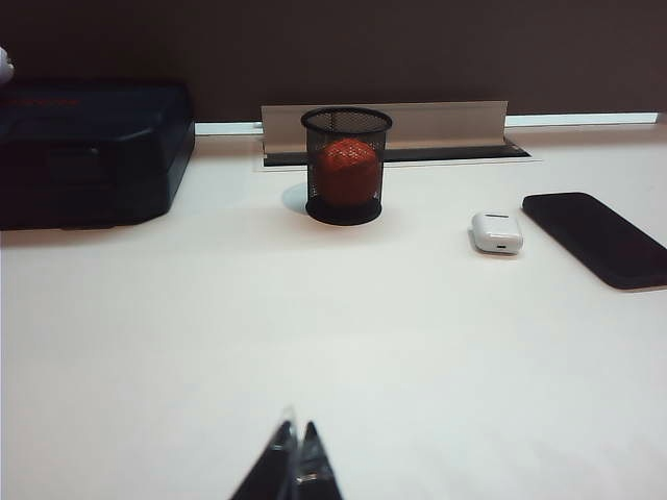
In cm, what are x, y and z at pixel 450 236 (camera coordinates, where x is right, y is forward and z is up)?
(10.7, 46.8, 1.4)

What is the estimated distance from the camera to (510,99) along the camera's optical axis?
2.500 ft

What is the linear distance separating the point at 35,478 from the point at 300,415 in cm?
14.1

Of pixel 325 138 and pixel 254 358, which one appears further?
pixel 325 138

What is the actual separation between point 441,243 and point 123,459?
12.48 inches

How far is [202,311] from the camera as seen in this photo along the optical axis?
36.4 cm

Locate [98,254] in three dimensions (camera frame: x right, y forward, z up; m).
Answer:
(-0.222, 0.433, -0.003)

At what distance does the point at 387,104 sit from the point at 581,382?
51.3cm

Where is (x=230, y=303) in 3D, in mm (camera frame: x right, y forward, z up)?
(-88, 373, -41)

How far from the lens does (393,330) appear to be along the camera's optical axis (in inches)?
13.68

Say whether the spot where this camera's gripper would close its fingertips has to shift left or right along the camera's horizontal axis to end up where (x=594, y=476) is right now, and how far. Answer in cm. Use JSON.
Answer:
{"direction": "right", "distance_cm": 14.2}

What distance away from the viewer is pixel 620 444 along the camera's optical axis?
0.267m

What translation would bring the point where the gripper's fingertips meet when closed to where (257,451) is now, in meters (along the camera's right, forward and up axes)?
(-0.037, 0.166, -0.072)

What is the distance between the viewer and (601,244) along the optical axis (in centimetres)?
43.8

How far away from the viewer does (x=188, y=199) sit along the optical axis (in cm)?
53.5

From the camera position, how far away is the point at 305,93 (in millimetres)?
713

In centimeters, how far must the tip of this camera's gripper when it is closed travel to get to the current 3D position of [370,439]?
18.8

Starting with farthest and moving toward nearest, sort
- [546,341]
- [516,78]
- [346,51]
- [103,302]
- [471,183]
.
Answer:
[516,78]
[346,51]
[471,183]
[103,302]
[546,341]

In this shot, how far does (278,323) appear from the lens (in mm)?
353

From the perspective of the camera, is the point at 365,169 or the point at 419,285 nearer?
the point at 419,285

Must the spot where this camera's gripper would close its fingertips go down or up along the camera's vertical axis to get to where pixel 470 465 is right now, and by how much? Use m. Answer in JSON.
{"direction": "down", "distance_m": 0.077}

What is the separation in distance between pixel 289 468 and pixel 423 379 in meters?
0.230

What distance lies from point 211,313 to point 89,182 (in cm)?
20.3

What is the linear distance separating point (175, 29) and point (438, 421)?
0.608m

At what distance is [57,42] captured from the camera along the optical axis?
2.070 ft

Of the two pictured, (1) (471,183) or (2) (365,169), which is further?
(1) (471,183)

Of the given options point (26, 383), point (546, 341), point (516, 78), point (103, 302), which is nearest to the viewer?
point (26, 383)
